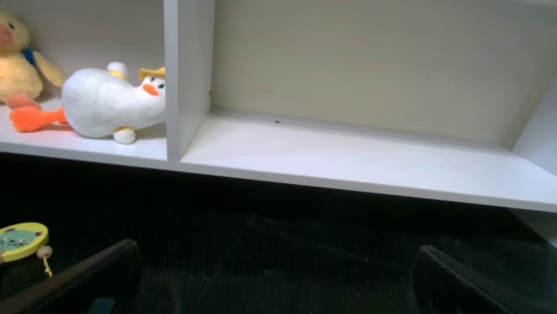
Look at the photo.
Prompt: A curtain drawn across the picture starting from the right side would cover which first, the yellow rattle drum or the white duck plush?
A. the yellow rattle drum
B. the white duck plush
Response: B. the white duck plush

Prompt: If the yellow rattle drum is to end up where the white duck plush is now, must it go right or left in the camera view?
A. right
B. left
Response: A. right

